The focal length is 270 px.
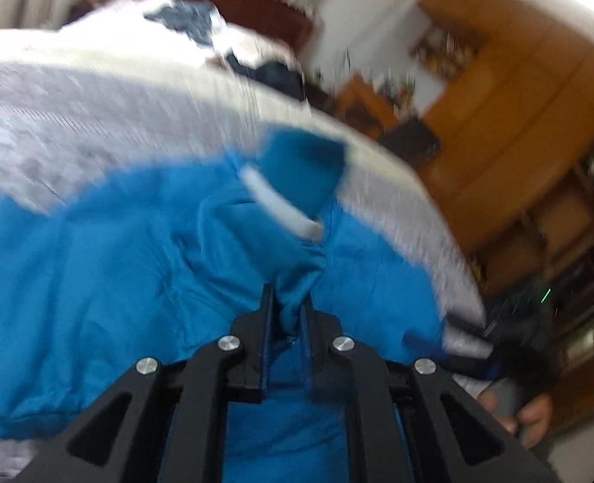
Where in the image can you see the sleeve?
(284, 243)

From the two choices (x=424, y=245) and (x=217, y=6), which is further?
(x=217, y=6)

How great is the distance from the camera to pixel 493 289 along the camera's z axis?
1442 millimetres

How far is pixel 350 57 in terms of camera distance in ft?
7.761

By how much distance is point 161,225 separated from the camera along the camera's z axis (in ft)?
0.639

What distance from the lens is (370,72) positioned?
254.0cm

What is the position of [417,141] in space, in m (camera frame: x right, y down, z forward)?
(0.908, -0.735, 1.746)

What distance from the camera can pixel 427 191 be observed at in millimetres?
1718

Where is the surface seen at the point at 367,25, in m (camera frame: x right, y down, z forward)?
(0.785, -2.256, 2.047)

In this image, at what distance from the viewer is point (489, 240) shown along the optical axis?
1.340 meters

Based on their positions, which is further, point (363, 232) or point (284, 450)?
point (363, 232)

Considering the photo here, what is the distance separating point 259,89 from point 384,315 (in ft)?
1.797

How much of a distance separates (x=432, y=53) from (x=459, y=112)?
1.283 meters

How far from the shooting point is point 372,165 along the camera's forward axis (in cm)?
68.4

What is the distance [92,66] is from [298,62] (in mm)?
2645

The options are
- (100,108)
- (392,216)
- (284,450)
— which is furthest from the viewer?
(392,216)

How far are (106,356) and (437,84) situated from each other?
3.159 metres

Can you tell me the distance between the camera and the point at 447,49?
6.290 feet
